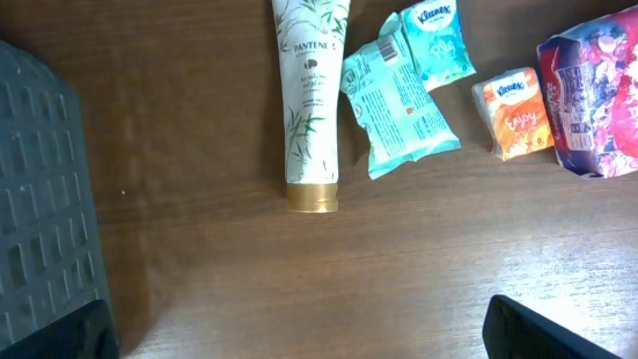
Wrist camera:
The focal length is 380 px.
Query: Distance of point (451, 133) from the lens?
Result: Roughly 0.34 meters from the viewpoint.
Query: Point (578, 145) or point (204, 358), which one's closer?
Result: The closer one is point (578, 145).
Query: What's the distance between point (317, 338) and point (578, 145)?
Result: My estimate is 0.31 meters.
Query: What's the straight distance from point (101, 256) over to point (395, 306)?
Result: Best guess: 0.31 meters.
Query: what depth is point (101, 256) at
Result: Its depth is about 0.37 meters.
Query: Could you tell me how far apart point (301, 214) and point (204, 358) really are?
Result: Somewhere around 0.19 meters.
